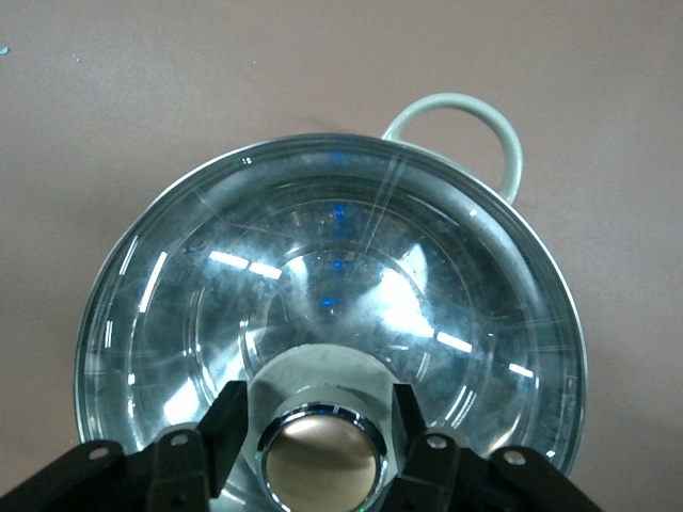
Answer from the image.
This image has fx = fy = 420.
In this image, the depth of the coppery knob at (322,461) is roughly 14.6 cm.
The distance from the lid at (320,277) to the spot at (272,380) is 11.9 cm.
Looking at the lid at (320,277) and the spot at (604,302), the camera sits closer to the lid at (320,277).
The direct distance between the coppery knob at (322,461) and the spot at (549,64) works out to 31.8 cm.
